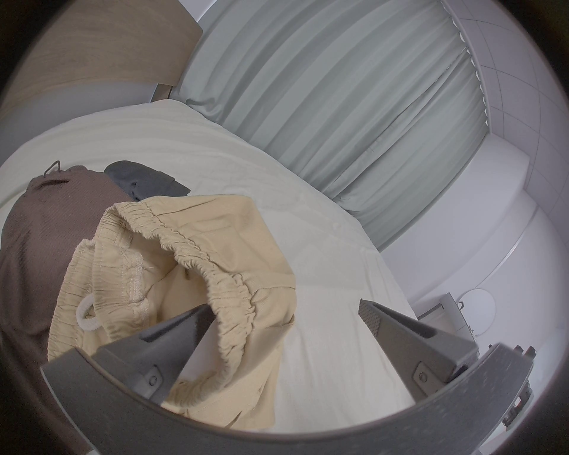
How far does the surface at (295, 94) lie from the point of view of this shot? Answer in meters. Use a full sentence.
Measured from the camera, the surface at (295, 94) is 0.781 meters away.
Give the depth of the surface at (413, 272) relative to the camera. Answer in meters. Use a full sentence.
The estimated depth of the surface at (413, 272) from the camera is 1.617 meters.
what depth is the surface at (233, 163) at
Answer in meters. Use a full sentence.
The distance from the camera to the surface at (233, 163) comes out to 0.536 meters.
